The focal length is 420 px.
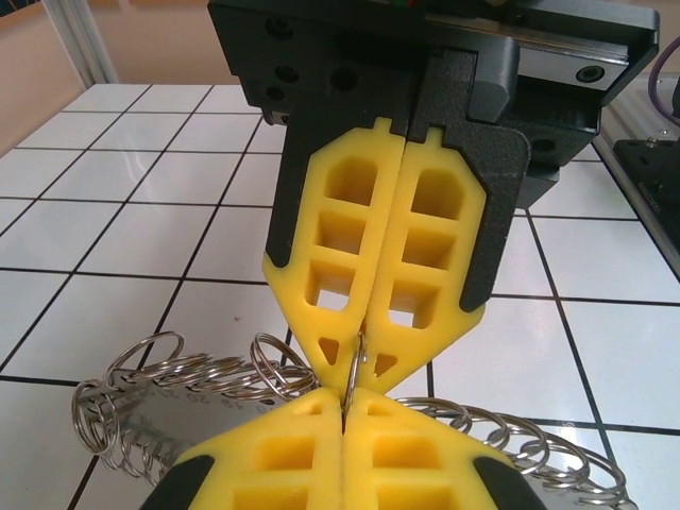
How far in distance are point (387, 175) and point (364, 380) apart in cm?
4.7

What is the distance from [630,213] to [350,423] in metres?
0.42

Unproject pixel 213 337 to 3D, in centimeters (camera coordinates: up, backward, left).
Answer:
(-5.9, -30.9, 9.2)

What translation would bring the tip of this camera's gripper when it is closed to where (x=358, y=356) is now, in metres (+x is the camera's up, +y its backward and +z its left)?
(0.012, -0.001, -0.003)

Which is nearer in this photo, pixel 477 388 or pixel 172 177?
pixel 477 388

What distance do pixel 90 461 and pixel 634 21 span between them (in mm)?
317

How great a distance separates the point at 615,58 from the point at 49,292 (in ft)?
1.32

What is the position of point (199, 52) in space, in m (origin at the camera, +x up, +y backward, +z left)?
(0.326, -0.664, 0.221)

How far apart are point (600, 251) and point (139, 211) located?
43.0 cm

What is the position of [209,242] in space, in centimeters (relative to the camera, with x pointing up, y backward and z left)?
(1.3, -38.3, 11.7)

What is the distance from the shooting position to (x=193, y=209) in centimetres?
41.9

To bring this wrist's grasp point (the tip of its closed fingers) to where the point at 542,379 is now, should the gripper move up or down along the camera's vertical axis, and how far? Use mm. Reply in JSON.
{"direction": "down", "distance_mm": 46}

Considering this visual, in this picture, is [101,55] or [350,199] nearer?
[350,199]

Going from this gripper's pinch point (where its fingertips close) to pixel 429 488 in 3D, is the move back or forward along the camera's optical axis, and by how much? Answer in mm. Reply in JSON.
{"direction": "back", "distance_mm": 35}

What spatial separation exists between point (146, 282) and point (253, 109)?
31.6 cm

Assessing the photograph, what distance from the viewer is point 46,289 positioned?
0.35 metres

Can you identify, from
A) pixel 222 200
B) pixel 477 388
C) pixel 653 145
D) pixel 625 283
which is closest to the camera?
pixel 477 388

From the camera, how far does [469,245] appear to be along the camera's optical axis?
0.304 feet

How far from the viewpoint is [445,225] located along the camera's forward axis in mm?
93

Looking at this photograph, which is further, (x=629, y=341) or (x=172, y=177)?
(x=172, y=177)

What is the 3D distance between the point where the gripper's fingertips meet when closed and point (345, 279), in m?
0.03

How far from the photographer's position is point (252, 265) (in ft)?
1.18

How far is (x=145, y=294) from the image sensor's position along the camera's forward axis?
34.1cm

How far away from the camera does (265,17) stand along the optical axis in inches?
3.68

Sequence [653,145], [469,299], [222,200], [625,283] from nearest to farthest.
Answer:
1. [469,299]
2. [625,283]
3. [222,200]
4. [653,145]

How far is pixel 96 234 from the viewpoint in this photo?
397 millimetres

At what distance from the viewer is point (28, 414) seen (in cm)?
27.0
